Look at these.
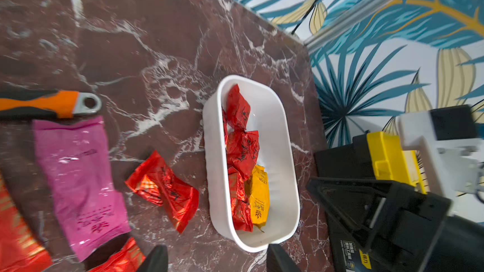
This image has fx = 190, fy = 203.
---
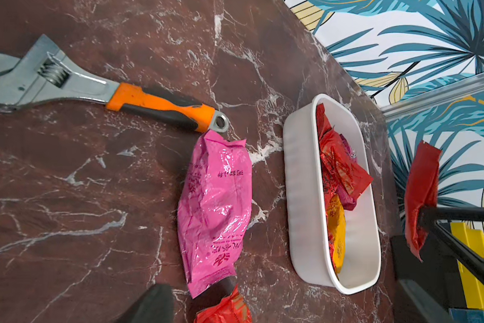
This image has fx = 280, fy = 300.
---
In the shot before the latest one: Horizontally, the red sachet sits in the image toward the left.
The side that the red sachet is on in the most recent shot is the right.
